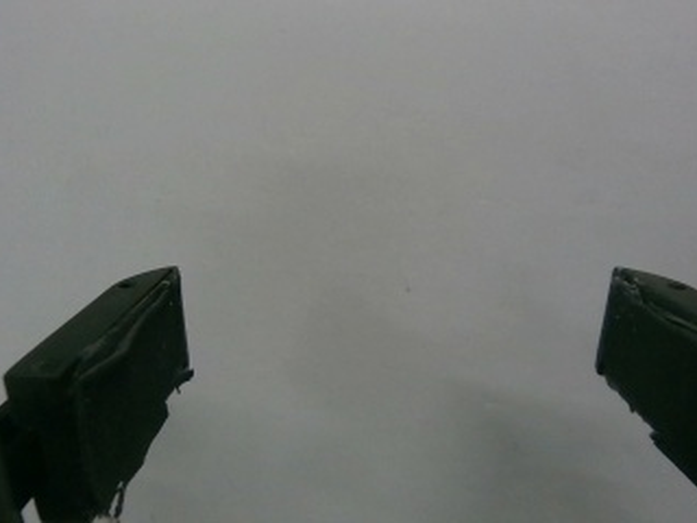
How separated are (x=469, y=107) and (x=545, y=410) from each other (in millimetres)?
117

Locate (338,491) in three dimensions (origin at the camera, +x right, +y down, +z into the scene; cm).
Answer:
(-0.2, 5.9, 12.1)

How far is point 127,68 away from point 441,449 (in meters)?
0.20

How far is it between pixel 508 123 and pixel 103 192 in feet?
0.50

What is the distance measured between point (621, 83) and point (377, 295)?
0.455 feet

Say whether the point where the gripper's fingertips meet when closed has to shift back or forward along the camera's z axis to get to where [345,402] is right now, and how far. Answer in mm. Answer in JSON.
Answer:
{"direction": "forward", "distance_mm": 19}

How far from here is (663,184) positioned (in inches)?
6.50

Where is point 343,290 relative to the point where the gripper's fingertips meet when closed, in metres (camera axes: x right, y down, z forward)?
(-0.011, 0.003, 0.036)

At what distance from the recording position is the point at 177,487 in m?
0.12

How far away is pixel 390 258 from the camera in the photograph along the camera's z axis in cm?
15.4

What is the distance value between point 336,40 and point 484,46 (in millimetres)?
65

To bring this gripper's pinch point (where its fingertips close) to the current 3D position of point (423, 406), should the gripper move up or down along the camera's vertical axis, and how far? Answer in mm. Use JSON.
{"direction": "down", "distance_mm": 34}

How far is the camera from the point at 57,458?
61 mm

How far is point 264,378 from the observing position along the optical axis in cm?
13.5

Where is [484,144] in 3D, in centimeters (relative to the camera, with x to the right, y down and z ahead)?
(5.1, -4.4, 17.7)

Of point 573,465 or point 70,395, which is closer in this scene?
point 70,395

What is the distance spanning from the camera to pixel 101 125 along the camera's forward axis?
187 mm

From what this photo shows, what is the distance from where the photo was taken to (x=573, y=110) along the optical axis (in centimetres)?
18.4

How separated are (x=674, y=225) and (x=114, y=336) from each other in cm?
16.9

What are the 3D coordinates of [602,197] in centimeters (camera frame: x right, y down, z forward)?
(8.8, -2.2, 16.3)

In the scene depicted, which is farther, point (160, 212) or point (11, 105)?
point (11, 105)

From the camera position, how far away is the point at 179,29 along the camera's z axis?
21.8cm

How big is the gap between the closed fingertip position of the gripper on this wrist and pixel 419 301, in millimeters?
37

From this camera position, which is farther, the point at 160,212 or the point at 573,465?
the point at 160,212

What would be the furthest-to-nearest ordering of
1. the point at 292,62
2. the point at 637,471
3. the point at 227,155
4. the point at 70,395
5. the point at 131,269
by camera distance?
the point at 292,62 > the point at 227,155 > the point at 131,269 > the point at 637,471 > the point at 70,395

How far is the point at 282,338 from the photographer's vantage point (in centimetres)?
14.1

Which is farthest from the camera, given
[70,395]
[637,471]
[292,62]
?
[292,62]
